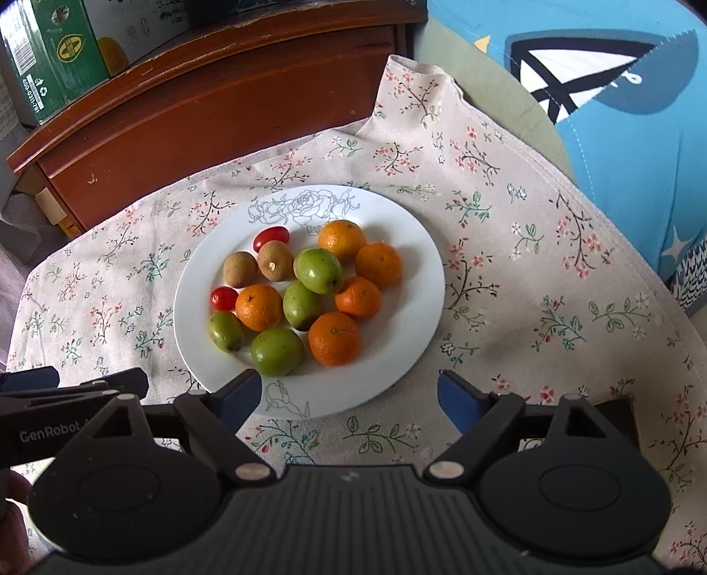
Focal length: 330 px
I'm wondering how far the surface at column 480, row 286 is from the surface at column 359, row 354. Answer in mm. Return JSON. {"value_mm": 104}
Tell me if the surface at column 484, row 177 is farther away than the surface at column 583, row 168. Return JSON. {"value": true}
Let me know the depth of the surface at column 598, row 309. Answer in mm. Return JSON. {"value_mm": 162}
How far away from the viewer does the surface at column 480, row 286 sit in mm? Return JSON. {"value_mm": 230}
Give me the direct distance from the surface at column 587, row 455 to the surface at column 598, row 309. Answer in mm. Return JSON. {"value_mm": 154}
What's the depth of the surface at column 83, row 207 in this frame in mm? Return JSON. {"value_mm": 300}
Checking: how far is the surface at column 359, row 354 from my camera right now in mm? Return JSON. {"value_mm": 202}
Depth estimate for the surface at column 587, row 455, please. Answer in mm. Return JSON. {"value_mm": 51}
